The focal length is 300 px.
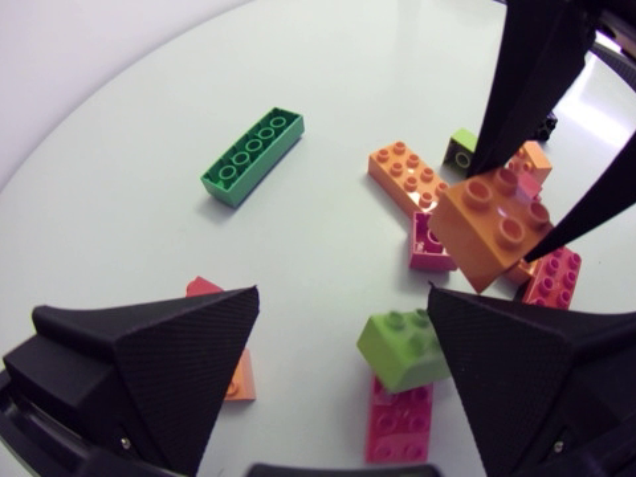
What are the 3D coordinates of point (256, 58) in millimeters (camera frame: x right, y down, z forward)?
(-88, -239, 349)

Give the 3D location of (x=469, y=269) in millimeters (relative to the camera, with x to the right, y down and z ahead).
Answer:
(47, 10, 86)

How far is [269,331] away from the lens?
17.6 cm

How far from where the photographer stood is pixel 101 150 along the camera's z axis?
286 millimetres

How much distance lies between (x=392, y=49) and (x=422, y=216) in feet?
0.951

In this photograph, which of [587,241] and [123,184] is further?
[123,184]

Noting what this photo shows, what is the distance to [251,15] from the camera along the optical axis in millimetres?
465

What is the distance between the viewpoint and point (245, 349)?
0.547ft

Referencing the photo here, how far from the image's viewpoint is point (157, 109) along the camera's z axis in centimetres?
31.2

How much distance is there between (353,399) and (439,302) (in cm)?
8.7

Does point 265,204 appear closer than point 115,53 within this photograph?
Yes

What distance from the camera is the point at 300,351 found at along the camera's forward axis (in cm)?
16.8

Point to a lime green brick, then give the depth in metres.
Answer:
(404, 347), 0.111 metres

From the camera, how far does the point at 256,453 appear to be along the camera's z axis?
0.138 m

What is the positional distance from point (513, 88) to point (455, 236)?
0.051 meters

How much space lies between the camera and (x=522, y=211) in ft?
0.261

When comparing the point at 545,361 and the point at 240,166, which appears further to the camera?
the point at 240,166

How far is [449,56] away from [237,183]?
340mm
